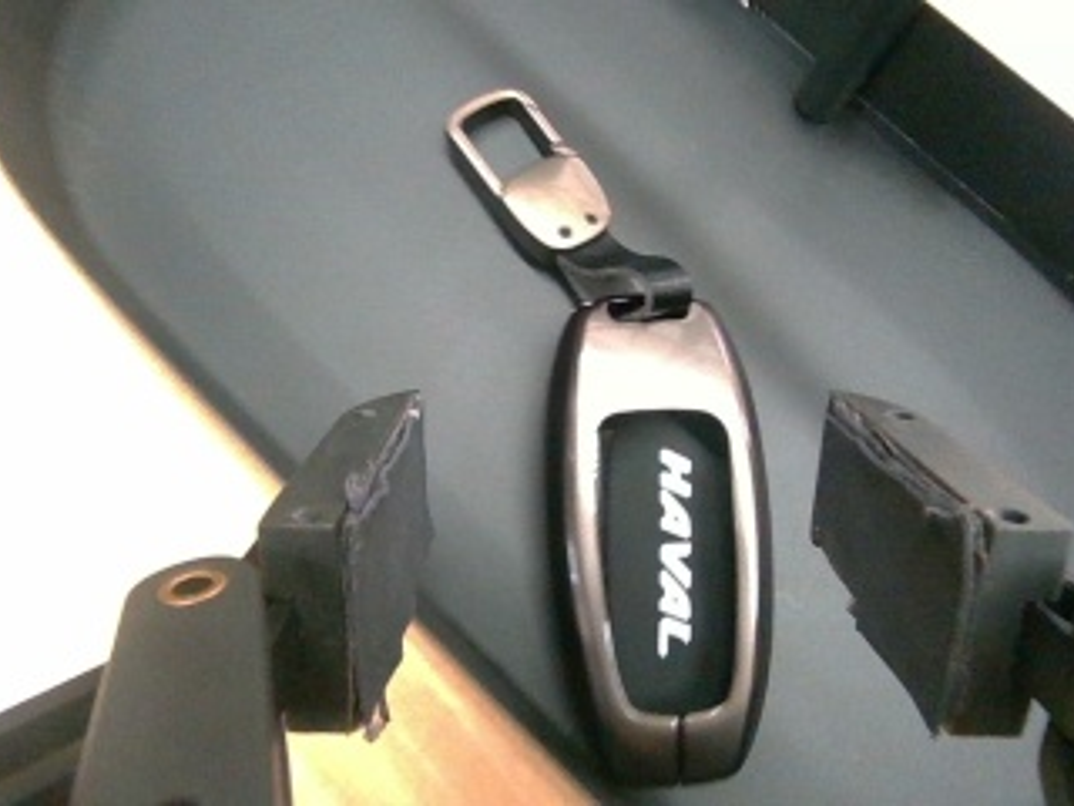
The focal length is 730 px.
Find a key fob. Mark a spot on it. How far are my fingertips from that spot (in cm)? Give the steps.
Where the fingertips would meet: at (616, 458), depth: about 11.2 cm
Key fob: at (662, 475), depth: about 13.9 cm
Forward = object depth - fingertip depth = 13.9 - 11.2 = 2.7 cm
Right of the fingertips: about 1.1 cm
Down from the fingertips: about 0.5 cm
Straight-line distance = sqrt(forward^2 + right^2 + down^2) = sqrt(2.7^2 + 1.1^2 + 0.5^2) = 3.0 cm
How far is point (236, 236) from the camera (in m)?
0.157
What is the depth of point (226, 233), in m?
0.157
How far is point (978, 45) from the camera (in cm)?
14.6
